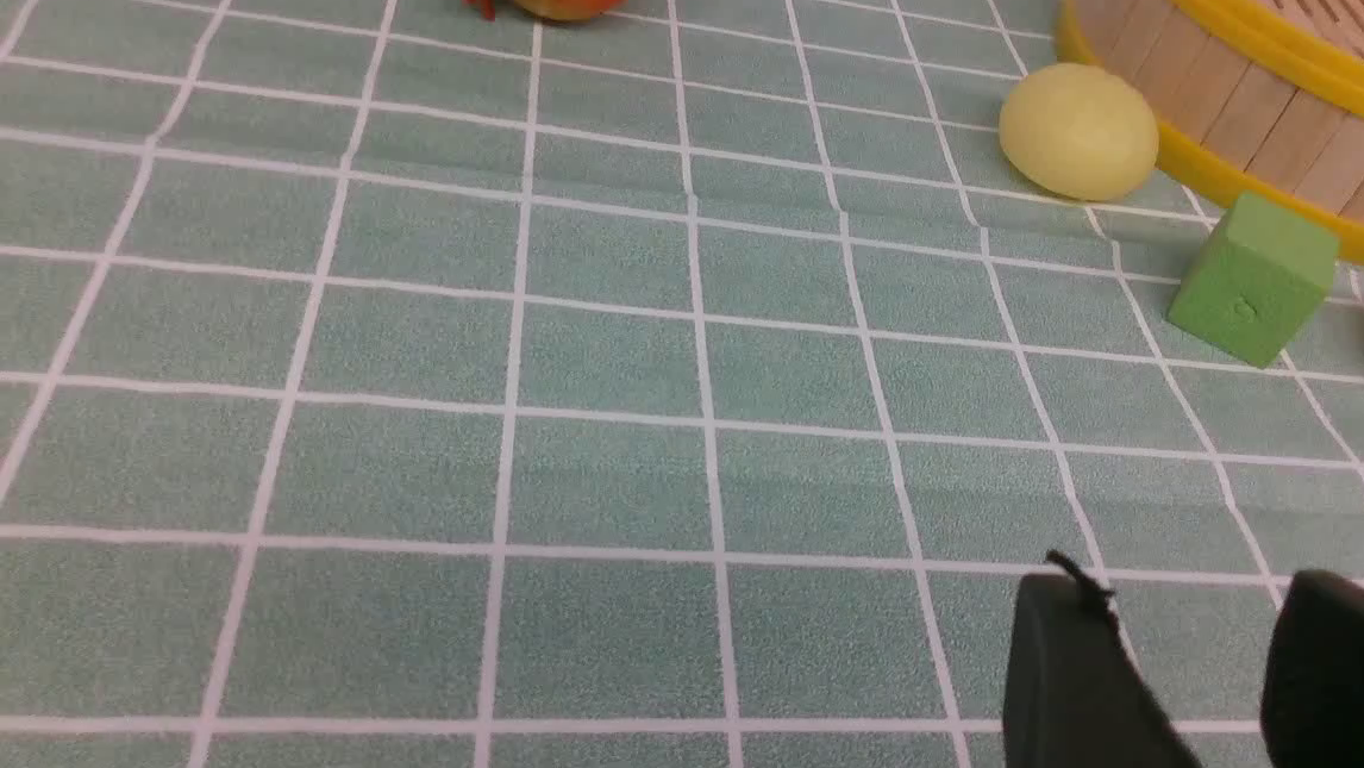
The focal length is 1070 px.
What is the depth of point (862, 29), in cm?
42.3
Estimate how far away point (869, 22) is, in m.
0.429
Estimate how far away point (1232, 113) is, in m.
0.381
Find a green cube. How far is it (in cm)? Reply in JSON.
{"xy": [1253, 276], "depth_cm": 31.9}
